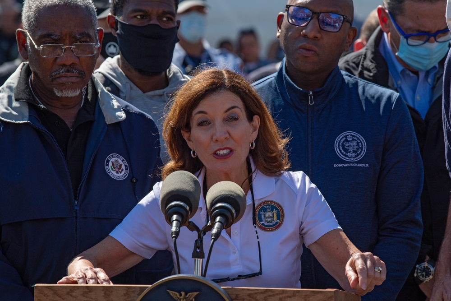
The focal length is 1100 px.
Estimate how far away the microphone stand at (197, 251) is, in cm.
433.6
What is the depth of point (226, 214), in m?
4.406
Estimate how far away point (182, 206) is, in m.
4.410
